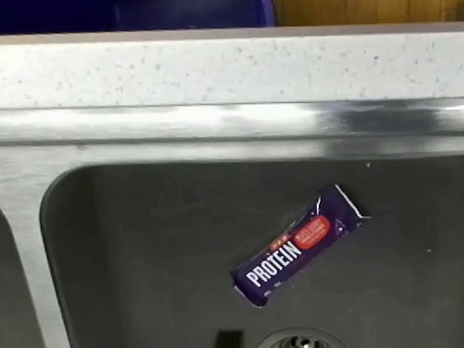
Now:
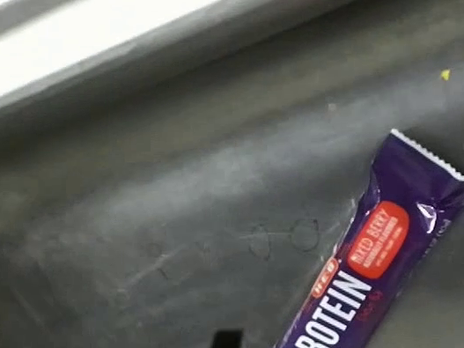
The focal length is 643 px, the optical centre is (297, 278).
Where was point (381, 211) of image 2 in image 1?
[318, 220]
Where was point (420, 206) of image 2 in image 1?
[337, 222]
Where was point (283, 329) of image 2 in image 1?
[247, 258]
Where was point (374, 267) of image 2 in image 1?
[306, 244]
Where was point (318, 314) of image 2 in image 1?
[270, 258]
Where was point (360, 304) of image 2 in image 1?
[293, 259]
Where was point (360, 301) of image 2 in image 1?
[293, 258]
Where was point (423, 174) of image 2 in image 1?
[343, 208]
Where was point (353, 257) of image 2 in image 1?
[297, 236]
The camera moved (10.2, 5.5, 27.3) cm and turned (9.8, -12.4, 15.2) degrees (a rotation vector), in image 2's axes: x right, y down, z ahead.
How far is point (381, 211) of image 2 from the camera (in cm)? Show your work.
Match in image 1: (318, 220)
Lens distortion: small
Corrected for the turn = (318, 220) rotated by (-9.8, 12.4, -15.2) degrees = (457, 307)
Disparity in y = 307 − 211 = 96 px
Pixels from centre = 307 − 278 = 29 px
Depth = (focal length × move down − pixels from centre × move ahead) / disparity = (643 × 5.5 − 29 × 27.3) / 96 = (3536.5 − 791.7) / 96 = 2744.8 / 96 = 28.6 cm
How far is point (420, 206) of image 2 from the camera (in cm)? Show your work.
Match in image 1: (337, 222)
Lens distortion: small
Corrected for the turn = (337, 222) rotated by (-9.8, 12.4, -15.2) degrees = (477, 304)
Disparity in y = 304 − 206 = 98 px
Pixels from centre = 304 − 278 = 26 px
Depth = (focal length × move down − pixels from centre × move ahead) / disparity = (643 × 5.5 − 26 × 27.3) / 98 = (3536.5 − 709.8) / 98 = 2826.7 / 98 = 28.8 cm
